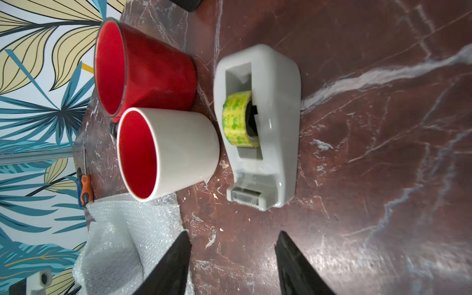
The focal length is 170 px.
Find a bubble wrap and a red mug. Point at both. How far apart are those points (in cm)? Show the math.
Bubble wrap: pixel (135, 229), depth ≈ 34.4 cm
Red mug: pixel (145, 73), depth ≈ 15.7 cm
Offset across the image ≈ 25.6 cm
Depth offset = 34.4 − 15.7 = 18.7 cm
Straight-line distance = √(offset across the image² + depth offset²) = √(25.6² + 18.7²) = 31.7 cm
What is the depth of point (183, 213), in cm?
25.8
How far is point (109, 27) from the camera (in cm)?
16.5
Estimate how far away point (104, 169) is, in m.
0.47
